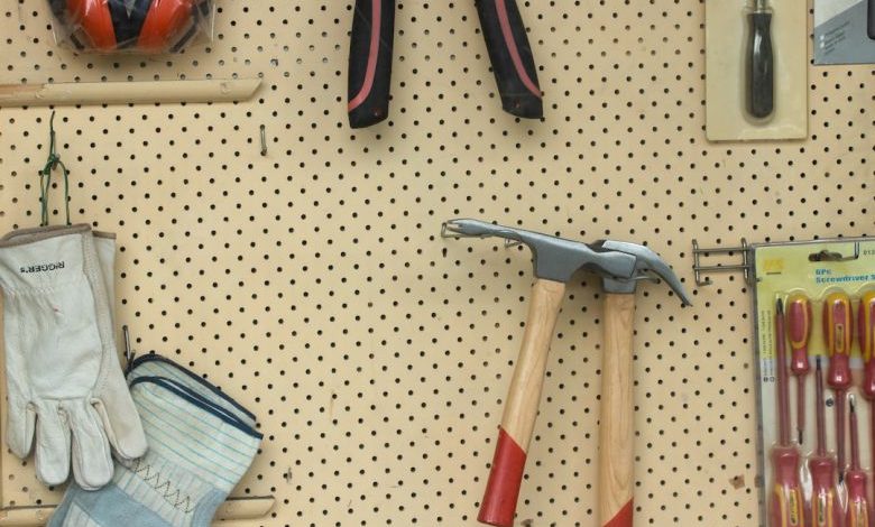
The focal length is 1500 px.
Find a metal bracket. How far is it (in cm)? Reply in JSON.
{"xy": [721, 266], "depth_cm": 156.2}
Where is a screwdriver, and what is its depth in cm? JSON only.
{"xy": [839, 361], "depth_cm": 152.6}
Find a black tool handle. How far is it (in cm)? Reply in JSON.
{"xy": [761, 65], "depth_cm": 152.4}
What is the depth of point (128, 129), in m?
1.502
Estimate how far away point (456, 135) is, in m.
1.528
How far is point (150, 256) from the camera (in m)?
1.511
